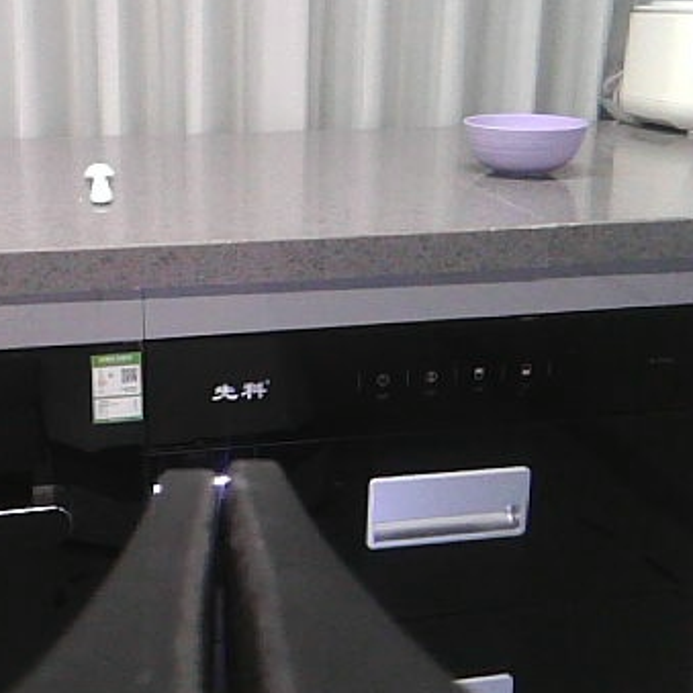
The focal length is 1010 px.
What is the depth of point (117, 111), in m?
1.440
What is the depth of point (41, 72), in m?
1.423
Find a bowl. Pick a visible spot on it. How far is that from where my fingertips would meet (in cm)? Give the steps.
Where the fingertips would meet: at (218, 529), depth ≈ 12.0 cm
Bowl: at (512, 142), depth ≈ 112.0 cm
Forward = object depth - fingertip depth = 112.0 - 12.0 = 100.0 cm
Right of the fingertips ≈ 32.6 cm
Down from the fingertips ≈ -17.9 cm
Straight-line distance = sqrt(forward^2 + right^2 + down^2) = sqrt(100.0^2 + 32.6^2 + (-17.9)^2) = 106.7 cm
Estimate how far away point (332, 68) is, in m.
1.506
